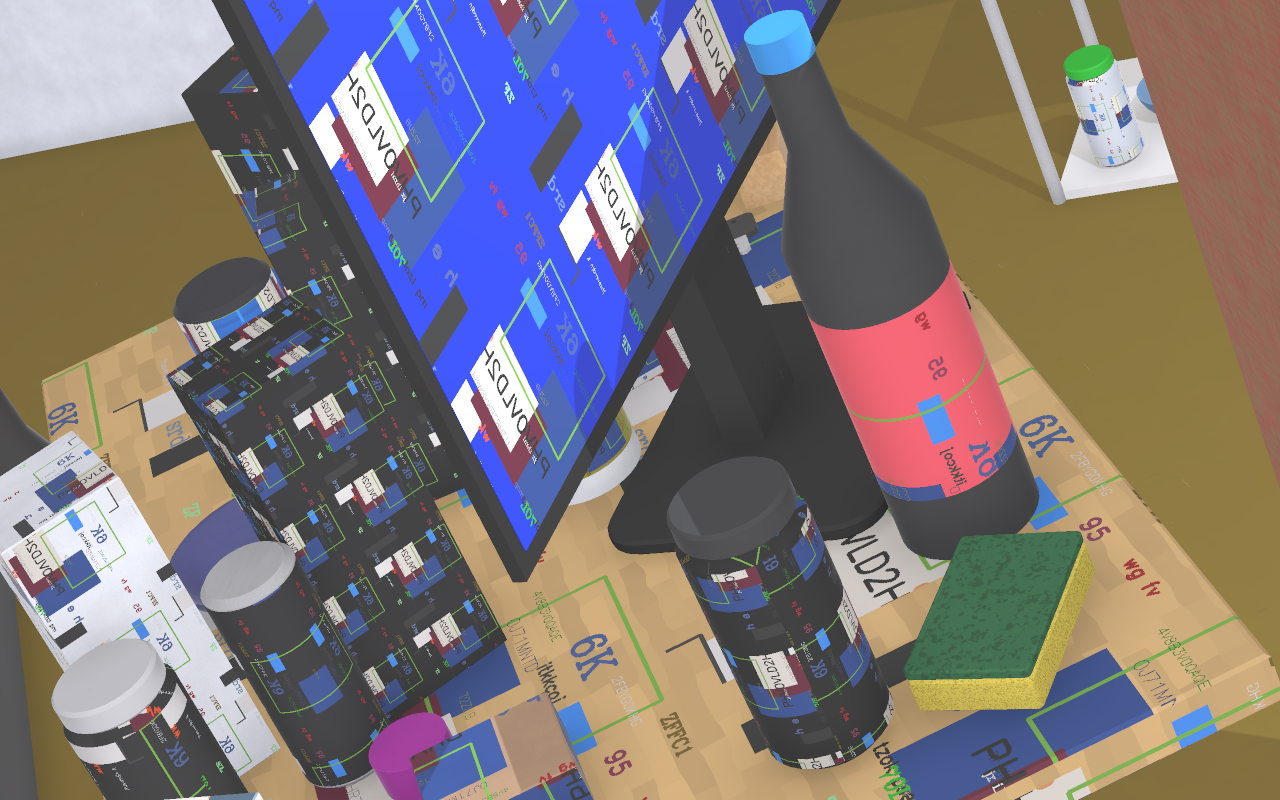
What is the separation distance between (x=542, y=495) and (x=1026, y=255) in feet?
6.93

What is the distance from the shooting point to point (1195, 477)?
297.9 cm

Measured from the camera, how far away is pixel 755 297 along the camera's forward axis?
1.64 m

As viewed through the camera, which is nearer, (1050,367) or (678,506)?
(678,506)

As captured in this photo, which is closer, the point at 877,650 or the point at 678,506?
the point at 678,506

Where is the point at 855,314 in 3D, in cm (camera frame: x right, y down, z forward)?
(10.5, -4.2, 141.9)

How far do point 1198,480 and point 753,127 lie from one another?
4.754 feet

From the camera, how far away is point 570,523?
1.66 meters

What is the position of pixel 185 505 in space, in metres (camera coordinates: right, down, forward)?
(-0.288, 0.067, 1.845)

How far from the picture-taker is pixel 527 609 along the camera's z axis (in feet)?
5.28

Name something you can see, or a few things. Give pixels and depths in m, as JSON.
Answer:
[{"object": "cylinder", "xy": [400, 750], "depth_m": 1.509}, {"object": "jar", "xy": [779, 612], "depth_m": 1.347}]

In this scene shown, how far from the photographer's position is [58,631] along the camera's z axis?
4.928 ft

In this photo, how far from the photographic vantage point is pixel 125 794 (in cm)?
148.1

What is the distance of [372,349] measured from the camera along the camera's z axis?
1.68 m

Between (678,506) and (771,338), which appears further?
(771,338)

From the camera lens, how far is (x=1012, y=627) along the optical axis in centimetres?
139.4

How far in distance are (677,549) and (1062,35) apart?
2596 mm

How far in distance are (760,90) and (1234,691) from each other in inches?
18.65
